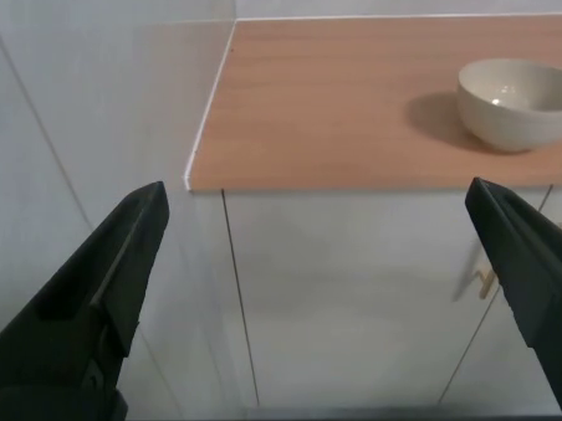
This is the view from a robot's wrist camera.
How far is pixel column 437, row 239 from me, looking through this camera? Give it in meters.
About 0.435 meters.

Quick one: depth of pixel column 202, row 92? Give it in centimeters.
Depth: 47.7 centimeters.

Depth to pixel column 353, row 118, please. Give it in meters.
The depth is 0.470 meters.

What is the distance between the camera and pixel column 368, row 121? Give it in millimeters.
Estimated at 465 millimeters.

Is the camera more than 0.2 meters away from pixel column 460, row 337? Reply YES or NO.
YES

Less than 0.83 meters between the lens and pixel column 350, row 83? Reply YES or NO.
YES

